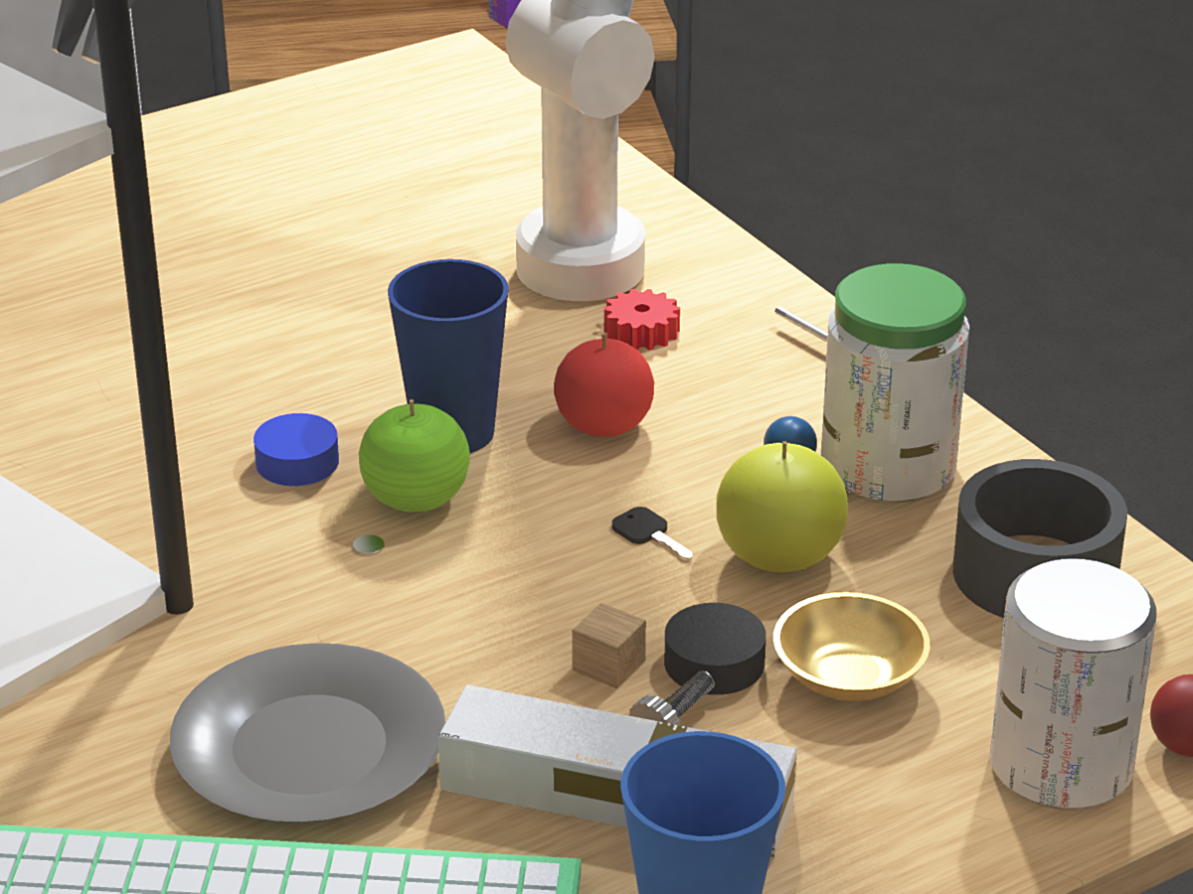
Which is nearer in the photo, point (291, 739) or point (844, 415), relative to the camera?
point (291, 739)

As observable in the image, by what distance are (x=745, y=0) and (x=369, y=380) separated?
91.23 inches

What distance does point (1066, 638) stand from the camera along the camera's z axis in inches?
51.24

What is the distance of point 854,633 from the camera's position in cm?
146.9

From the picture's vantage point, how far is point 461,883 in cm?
129.5

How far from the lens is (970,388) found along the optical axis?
3038 mm

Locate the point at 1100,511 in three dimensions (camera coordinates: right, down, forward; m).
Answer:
(0.286, 0.036, 1.518)

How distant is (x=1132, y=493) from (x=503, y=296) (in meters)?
1.438

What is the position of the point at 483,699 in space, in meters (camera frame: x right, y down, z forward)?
(-0.058, 0.130, 1.376)

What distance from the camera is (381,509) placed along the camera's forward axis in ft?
5.184

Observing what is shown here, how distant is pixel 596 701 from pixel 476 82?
2.447 ft

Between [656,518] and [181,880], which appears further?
[656,518]

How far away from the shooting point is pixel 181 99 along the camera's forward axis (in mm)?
3639

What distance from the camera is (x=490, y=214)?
1875 millimetres

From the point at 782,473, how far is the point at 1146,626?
0.839 ft

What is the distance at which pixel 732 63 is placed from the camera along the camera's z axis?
12.241 feet

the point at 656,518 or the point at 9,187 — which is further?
the point at 656,518
